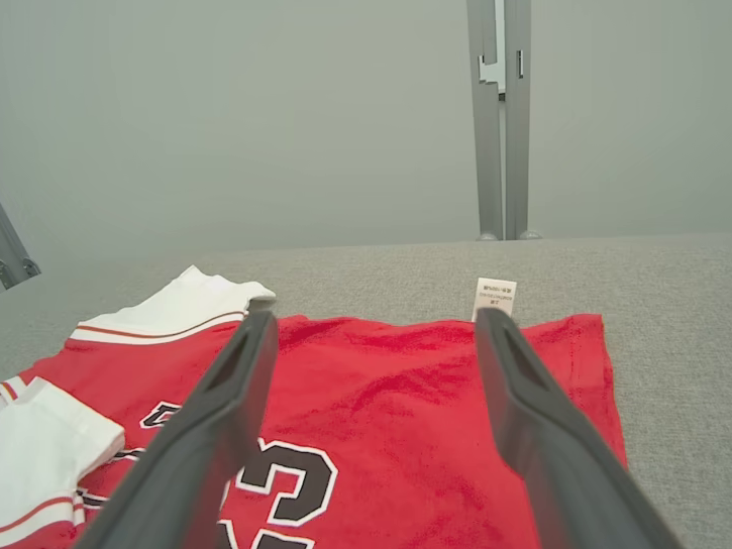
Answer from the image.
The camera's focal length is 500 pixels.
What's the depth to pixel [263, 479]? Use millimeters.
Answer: 265 mm.
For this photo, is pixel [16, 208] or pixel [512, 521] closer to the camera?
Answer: Pixel [512, 521].
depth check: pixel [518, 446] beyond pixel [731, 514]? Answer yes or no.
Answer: No.
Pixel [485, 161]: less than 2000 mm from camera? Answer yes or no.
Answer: Yes.
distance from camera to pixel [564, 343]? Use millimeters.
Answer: 309 mm.
